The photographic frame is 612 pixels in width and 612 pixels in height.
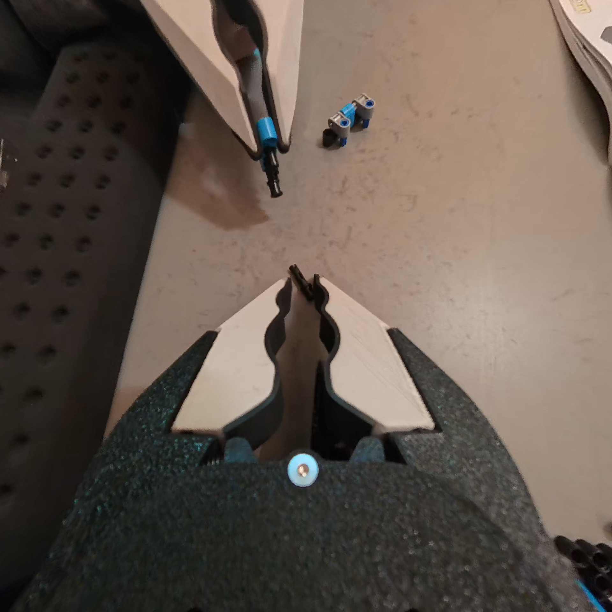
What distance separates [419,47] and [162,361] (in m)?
0.284

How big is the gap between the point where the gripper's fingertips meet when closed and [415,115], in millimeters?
142

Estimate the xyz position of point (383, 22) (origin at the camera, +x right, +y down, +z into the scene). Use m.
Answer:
(0.061, -0.222, 0.201)

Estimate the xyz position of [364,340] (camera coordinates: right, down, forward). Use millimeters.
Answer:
(21, 12, 90)

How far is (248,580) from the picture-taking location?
0.127 feet

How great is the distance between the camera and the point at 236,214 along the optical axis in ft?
0.561

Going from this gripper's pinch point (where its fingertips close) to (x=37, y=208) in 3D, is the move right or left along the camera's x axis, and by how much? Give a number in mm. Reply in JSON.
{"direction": "left", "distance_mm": 167}

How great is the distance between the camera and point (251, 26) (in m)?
0.108

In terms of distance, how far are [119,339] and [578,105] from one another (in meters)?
0.324

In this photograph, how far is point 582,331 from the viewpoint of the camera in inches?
5.29

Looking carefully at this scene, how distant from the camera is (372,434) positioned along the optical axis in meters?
0.064

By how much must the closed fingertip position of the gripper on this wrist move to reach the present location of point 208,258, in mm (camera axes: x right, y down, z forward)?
(-62, -16, 12)

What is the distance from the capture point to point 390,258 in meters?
0.154

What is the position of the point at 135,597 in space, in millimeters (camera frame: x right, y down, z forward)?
(-25, 42, 37)

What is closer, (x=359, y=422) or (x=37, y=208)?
(x=359, y=422)

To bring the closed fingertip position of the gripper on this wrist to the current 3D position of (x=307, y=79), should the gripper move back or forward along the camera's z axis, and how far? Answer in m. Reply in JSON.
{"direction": "forward", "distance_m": 0.041}

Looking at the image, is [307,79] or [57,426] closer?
[57,426]

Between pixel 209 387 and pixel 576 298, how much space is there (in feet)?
0.614

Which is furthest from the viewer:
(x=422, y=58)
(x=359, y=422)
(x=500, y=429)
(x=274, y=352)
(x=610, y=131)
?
(x=422, y=58)

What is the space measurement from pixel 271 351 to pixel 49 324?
13.4 centimetres

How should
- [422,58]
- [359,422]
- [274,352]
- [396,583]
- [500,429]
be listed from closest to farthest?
[396,583], [359,422], [274,352], [500,429], [422,58]

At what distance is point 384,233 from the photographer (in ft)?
0.520

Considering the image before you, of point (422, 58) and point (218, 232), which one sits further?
point (422, 58)

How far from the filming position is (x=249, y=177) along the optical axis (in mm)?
177

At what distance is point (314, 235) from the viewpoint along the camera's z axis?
6.39 inches

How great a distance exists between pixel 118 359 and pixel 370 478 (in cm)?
15.8

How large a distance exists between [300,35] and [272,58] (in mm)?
18
